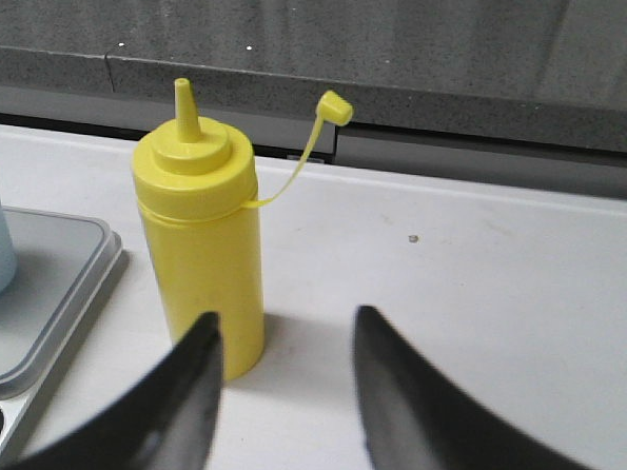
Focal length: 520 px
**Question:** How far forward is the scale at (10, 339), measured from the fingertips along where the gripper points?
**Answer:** 17.5 centimetres.

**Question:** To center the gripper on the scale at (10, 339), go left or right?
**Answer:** Left.

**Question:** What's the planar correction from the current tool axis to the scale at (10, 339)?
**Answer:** Left: 17.5 centimetres; down: 11.9 centimetres.

